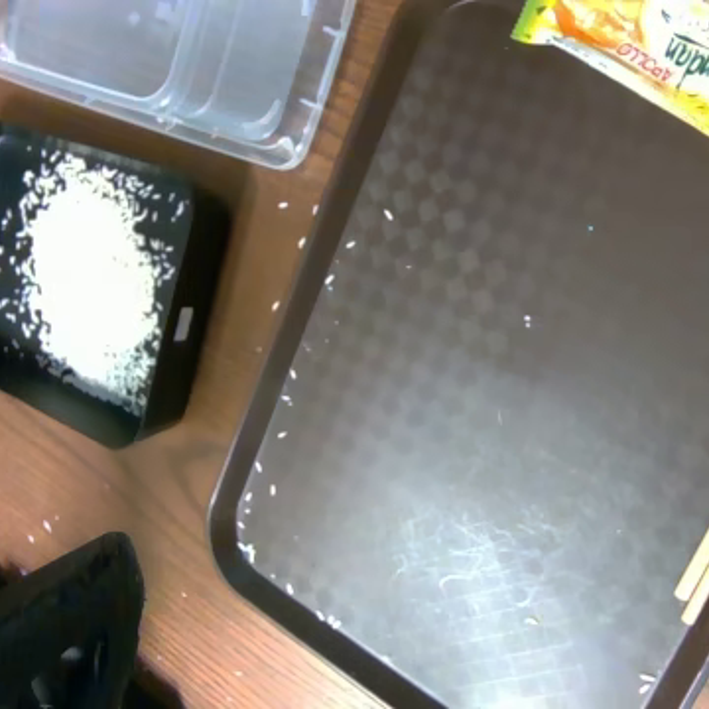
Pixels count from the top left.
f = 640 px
Question: In the camera's view, shifting the gripper which way, left or right, would widen the sideways gap to the green-yellow snack wrapper?
Answer: left

Question: If the left side of the image is trimmed away right up to the gripper, is the green-yellow snack wrapper removed?
Answer: no

Question: Looking at this photo's reflection in a mirror, which side of the picture is the brown serving tray at (x=574, y=268) on, left or right?
Answer: left

